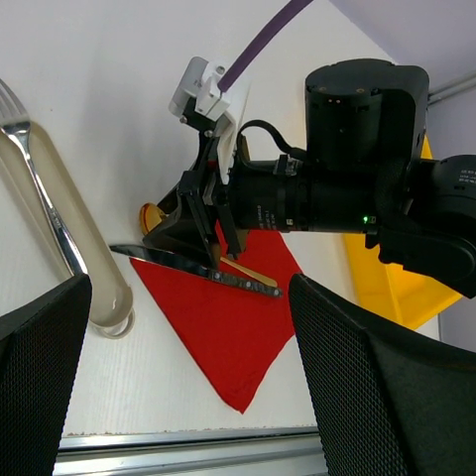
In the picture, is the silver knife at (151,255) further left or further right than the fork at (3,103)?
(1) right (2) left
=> 1
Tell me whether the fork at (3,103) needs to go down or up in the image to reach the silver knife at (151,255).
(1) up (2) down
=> 2
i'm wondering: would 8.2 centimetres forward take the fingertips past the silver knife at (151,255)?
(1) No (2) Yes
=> 1
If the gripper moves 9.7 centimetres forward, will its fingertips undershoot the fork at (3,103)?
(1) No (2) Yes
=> 2
